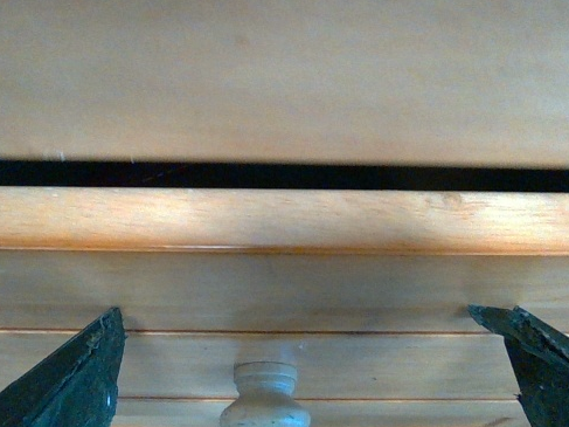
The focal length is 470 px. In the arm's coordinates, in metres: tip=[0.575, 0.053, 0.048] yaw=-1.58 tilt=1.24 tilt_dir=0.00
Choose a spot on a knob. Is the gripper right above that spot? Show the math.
Knob: pixel (264, 407)
Where the gripper would land: (303, 318)
Gap right in the picture ≈ -0.008 m
Gap up in the picture ≈ -0.013 m
Picture right, in the arm's axes = (cos(yaw), sin(yaw)) = (cos(-1.58), sin(-1.58)) = (-0.009, -1.000)
Picture up, in the arm's axes = (-sin(yaw), cos(yaw)) = (1.000, -0.009)
Move = gap right × picture right + gap up × picture up = -0.008 × (-0.009, -1.000) + (-0.013) × (1.000, -0.009) = (-0.013, 0.008) m
New position = tip + move = (0.575, 0.053) + (-0.013, 0.008) = (0.562, 0.061) m
Length of the move = √((-0.013)² + 0.008²) = 0.015 m
Lined up (within 0.02 m)? 0.015 < 0.02, so yes
